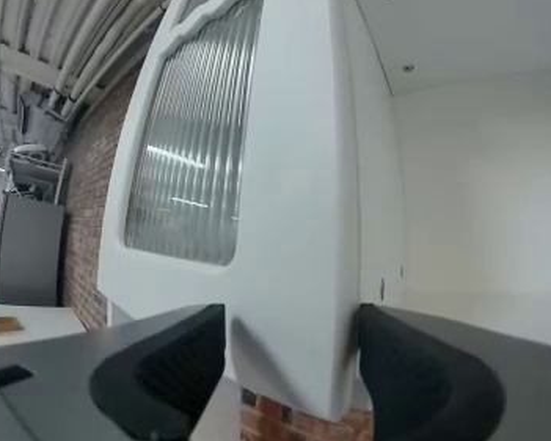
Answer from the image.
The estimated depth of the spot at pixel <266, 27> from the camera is 0.115m.
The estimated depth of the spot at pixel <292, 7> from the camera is 0.107m.
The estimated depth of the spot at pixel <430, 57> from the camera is 0.234m.
